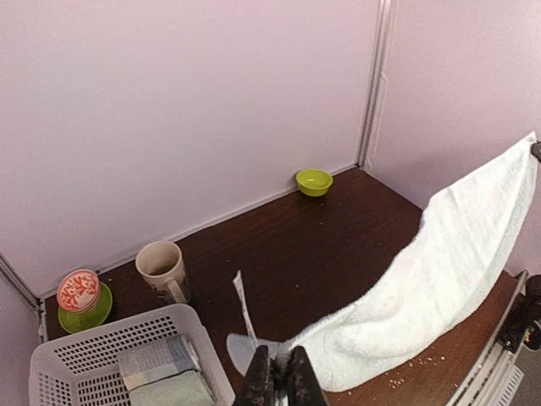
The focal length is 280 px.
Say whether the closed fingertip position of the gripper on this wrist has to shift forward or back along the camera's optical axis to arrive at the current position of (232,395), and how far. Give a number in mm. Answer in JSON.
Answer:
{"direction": "forward", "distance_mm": 258}

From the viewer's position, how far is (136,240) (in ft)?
2.236

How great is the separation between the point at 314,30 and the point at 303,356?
2.585 feet

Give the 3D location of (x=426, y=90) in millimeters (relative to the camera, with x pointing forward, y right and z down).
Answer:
(745, 460, -372)

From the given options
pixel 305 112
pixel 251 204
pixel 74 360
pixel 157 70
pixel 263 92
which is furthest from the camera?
pixel 251 204

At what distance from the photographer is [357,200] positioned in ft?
2.891

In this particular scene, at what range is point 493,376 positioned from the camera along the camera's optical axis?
1.377ft

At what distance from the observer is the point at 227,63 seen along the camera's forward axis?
1.913ft

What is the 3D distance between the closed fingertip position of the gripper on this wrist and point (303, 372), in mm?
21

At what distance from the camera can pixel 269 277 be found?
0.648 meters

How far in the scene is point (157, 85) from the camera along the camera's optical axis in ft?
1.705

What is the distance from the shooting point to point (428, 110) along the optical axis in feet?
2.528

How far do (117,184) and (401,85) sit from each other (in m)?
0.883

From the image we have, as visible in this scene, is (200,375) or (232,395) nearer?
(232,395)

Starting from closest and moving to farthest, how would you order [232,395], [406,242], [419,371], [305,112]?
[232,395] → [419,371] → [406,242] → [305,112]

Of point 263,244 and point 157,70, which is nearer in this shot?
point 157,70

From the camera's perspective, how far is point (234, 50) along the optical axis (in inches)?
22.57

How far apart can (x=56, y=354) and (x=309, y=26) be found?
3.082 ft

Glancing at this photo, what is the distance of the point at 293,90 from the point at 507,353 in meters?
0.865

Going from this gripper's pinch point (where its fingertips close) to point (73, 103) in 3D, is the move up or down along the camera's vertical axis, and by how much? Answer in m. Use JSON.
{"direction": "up", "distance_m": 0.263}

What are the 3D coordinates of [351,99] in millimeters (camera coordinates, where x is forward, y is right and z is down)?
(879, 245, -374)

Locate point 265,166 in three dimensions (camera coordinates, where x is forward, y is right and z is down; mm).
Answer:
(819, -34, -132)

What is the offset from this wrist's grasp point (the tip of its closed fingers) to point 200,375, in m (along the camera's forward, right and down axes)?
(0.321, -0.130, 0.222)

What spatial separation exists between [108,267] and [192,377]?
41.6 centimetres

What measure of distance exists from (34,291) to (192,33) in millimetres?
749

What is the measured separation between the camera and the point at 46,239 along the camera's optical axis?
0.518 m

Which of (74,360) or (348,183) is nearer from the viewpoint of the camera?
(74,360)
